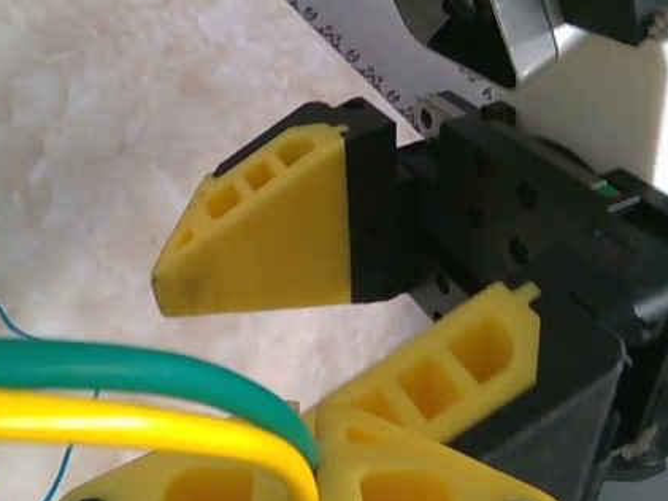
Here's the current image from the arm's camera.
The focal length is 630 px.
From the camera's point of view, is the spot at <516, 387> more than 5 centimetres away? Return a boolean.
True
Based on this photo, what's the distance between the spot at <448, 87> and the spot at <530, 432>? Measure in cm. Don't use digits.
Fifty-six centimetres.
Is the camera more than 41 centimetres away from the spot at <40, 328>? Return a boolean.
False
Please tell me the depth of the spot at <530, 432> as seen from the camera. Measure in cm. Don't use digits.
Ten centimetres.
Now find how far the spot at <456, 343> is from the spot at <195, 205>. Measure in cm. Don't use digits.
Eight centimetres.
